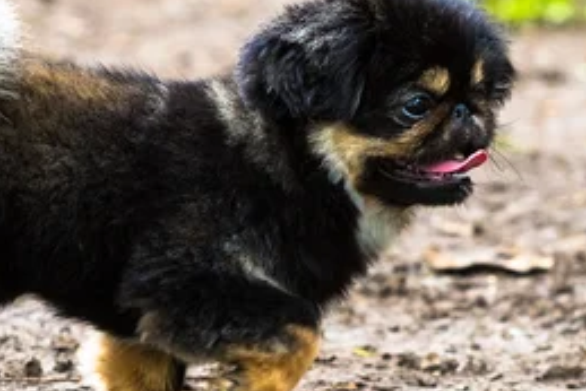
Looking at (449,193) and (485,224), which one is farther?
(485,224)

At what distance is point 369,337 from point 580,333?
78 cm

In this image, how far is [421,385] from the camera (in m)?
6.97

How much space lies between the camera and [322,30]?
593 cm

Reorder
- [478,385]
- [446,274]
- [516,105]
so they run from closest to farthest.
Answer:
1. [478,385]
2. [446,274]
3. [516,105]

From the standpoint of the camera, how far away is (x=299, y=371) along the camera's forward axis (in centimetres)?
578

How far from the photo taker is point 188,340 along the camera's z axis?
577 cm

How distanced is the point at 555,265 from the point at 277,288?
2.78 meters

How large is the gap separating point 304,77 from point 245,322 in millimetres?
722

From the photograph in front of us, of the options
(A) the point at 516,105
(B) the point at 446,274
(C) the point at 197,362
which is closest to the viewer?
(C) the point at 197,362

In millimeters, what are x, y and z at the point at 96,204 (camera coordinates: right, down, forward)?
(-555, 26, 5872)

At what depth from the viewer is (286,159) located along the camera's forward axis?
19.7ft

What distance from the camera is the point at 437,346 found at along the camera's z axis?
295 inches

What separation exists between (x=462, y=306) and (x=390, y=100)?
7.16ft

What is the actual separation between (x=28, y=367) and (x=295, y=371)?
1452 millimetres

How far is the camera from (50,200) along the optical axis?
5852mm

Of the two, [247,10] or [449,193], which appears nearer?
[449,193]

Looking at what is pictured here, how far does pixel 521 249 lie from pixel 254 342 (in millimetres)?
3102

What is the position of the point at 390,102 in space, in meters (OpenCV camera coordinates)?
(0.28, -0.26, 5.95)

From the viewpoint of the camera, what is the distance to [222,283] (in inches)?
228

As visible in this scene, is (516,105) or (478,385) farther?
(516,105)

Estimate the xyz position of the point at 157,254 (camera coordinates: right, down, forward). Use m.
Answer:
(-0.38, 0.16, 5.83)

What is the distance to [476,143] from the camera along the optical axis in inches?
236
